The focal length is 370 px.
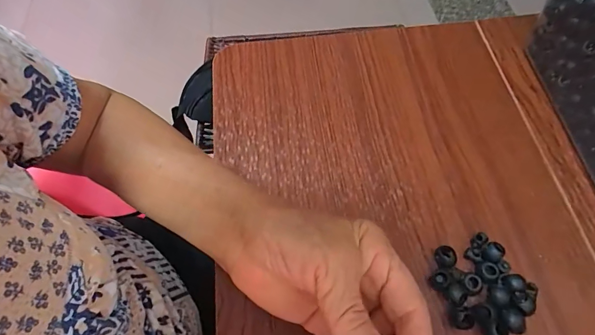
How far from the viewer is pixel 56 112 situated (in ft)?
0.814

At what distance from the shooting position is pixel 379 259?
0.646 ft

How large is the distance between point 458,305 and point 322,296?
12.8 centimetres

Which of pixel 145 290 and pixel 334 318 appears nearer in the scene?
pixel 334 318

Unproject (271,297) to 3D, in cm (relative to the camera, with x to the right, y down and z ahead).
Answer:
(-1.5, 7.4, 21.2)

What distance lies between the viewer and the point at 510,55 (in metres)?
0.382

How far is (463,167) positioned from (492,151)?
0.109ft

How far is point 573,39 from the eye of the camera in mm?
310

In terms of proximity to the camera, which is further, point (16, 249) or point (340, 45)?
point (340, 45)

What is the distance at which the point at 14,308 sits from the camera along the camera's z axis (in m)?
0.171

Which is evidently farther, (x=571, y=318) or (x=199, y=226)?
(x=571, y=318)

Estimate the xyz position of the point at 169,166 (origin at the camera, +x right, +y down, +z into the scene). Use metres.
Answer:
(-0.089, -0.001, 0.254)

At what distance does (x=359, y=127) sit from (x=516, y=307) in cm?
18.1

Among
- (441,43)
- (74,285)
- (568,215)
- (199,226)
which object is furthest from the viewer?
(441,43)

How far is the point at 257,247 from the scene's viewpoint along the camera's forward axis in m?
0.199

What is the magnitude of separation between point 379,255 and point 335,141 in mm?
153

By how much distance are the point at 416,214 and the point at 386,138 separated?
0.074m

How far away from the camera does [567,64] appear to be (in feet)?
1.046

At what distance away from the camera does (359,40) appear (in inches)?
15.35

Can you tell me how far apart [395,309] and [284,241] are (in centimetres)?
6.7

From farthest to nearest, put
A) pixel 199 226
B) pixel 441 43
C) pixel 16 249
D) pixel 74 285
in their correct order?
pixel 441 43, pixel 199 226, pixel 74 285, pixel 16 249

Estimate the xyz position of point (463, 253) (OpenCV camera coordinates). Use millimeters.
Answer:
(127, 66, 285)

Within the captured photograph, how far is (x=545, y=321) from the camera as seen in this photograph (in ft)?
0.878
